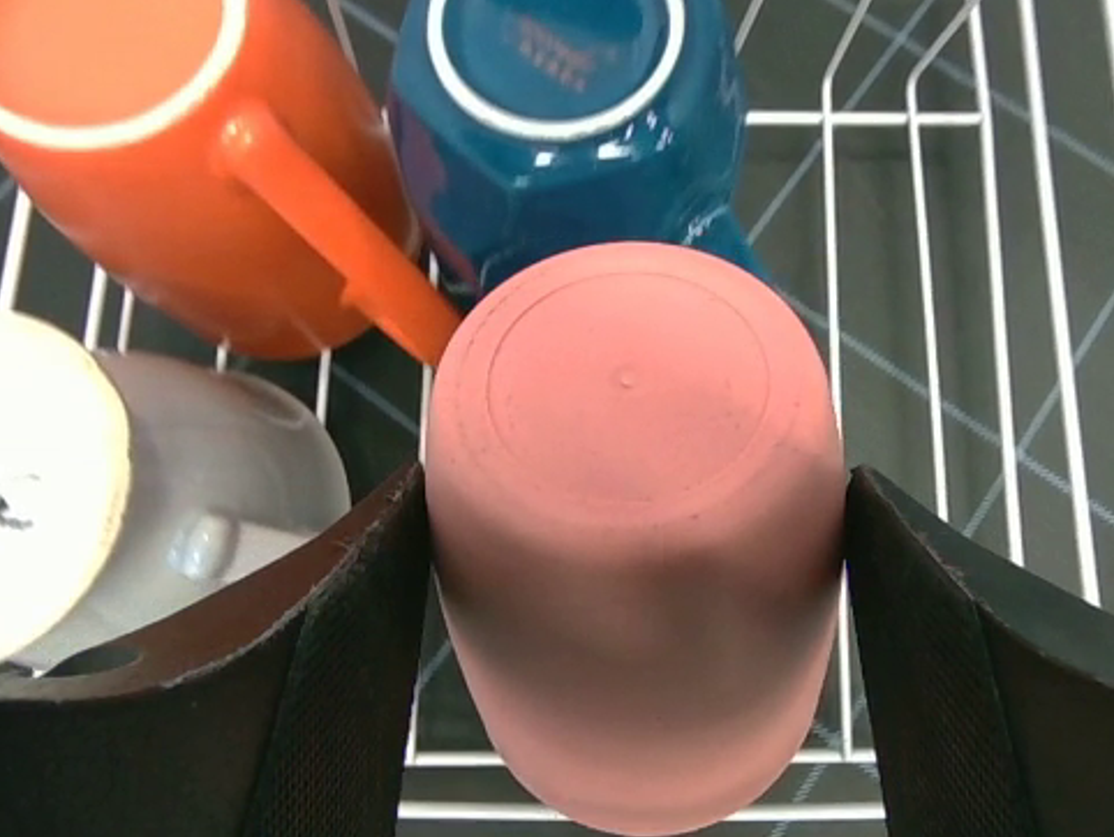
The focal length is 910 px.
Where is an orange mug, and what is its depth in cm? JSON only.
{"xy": [176, 112], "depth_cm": 16.8}
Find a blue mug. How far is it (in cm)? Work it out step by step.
Location: (565, 89)
Endpoints: (389, 118), (740, 80)
Size in pixels = √((740 − 389)² + (118 − 80)²) = 353 px
Actual size ≈ 6.8 cm
Depth = focal length × actual size / size in pixels = 910 × 6.8 / 353 = 17.5 cm
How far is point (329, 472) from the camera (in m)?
0.243
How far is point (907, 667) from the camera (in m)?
0.110
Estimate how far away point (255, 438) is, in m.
0.213
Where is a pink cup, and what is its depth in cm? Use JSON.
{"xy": [639, 465], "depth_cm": 11.2}
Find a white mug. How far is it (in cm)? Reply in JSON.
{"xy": [102, 489], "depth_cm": 16.1}
